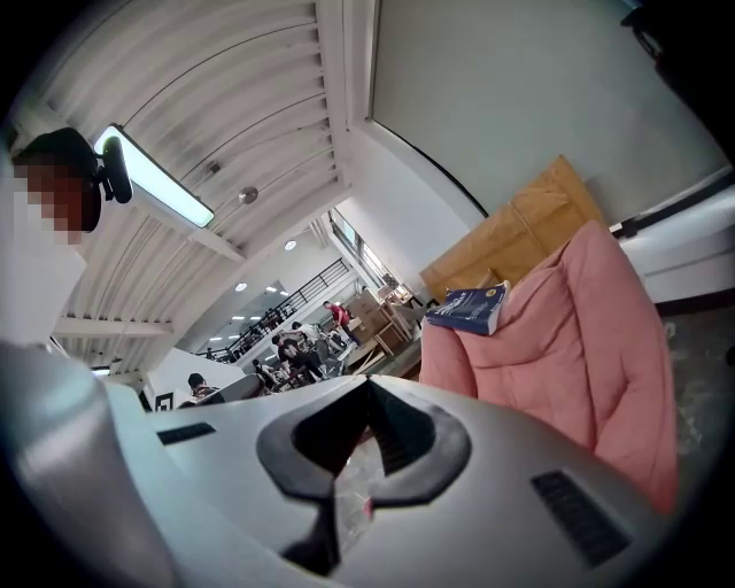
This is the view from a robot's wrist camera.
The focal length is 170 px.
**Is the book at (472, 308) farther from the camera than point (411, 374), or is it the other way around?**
point (411, 374)

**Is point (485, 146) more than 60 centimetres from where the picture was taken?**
Yep

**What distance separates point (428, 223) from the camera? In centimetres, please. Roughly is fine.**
157

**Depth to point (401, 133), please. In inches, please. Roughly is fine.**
50

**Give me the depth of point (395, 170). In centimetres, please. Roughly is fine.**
141

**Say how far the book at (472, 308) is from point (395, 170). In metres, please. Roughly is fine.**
1.52

